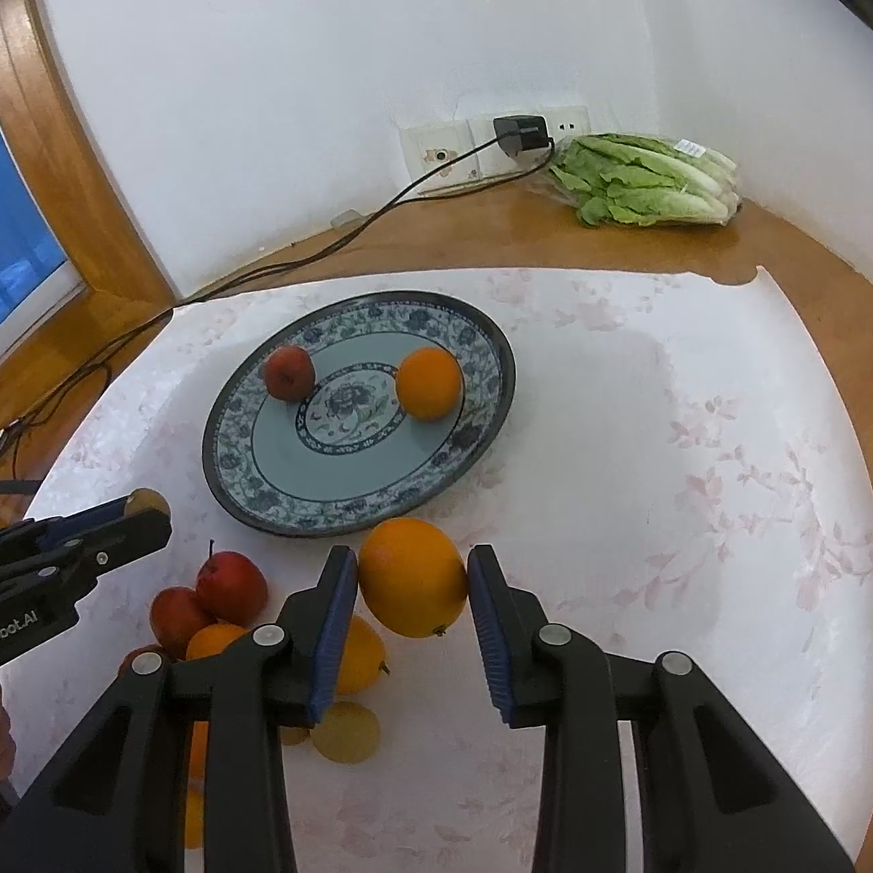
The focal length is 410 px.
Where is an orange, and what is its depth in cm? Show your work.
Position in the image: (430, 374)
Edge pixels: (429, 346), (429, 421)
Size in pixels = 421 - 346 = 75 px
True size ~ 3.6 cm
Depth = focal length * true size / size in pixels = 410 * 3.6 / 75 = 19.7 cm
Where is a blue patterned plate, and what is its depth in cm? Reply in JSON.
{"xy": [337, 462], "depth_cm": 20.3}
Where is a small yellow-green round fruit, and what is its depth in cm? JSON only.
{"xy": [348, 732], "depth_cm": 11.4}
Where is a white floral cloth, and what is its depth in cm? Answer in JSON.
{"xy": [673, 480], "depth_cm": 15.5}
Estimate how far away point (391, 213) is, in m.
0.432
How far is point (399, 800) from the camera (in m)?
0.108
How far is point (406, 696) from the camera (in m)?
0.133
